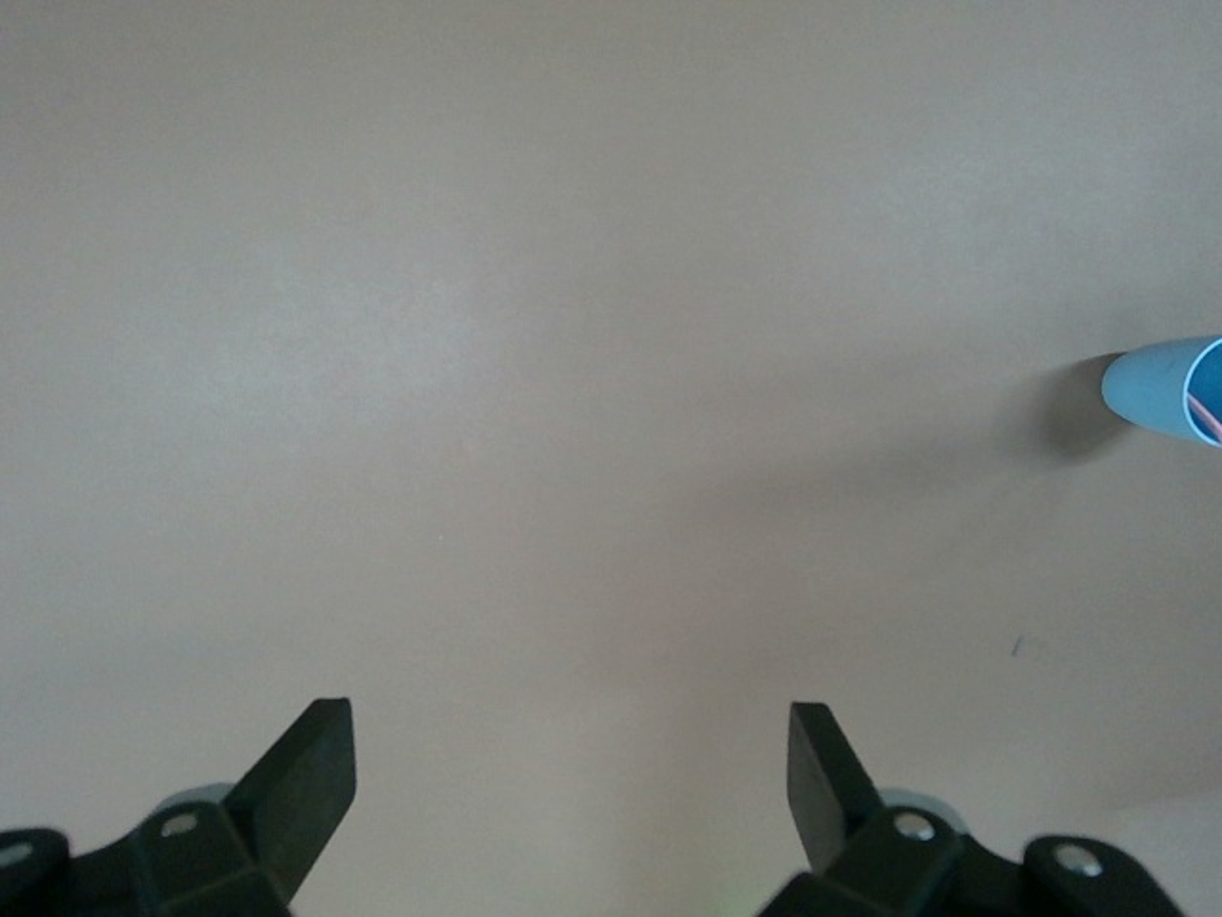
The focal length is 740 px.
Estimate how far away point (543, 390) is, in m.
0.594
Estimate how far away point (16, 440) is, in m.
0.596
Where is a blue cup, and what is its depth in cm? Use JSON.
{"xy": [1165, 386], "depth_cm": 51.4}
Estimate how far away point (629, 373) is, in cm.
59.3
